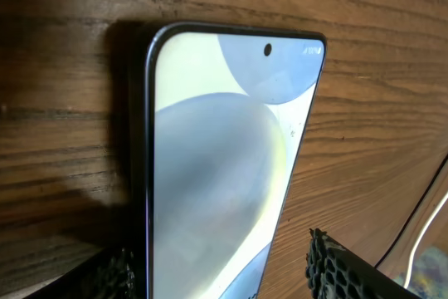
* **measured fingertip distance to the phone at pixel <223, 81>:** 5.7 cm.
